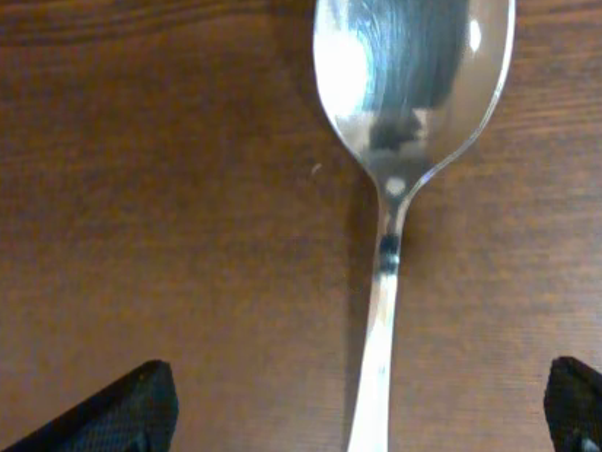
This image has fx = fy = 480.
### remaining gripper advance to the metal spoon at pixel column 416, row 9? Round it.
Still 4 centimetres.

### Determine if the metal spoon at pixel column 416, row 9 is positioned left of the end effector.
No.

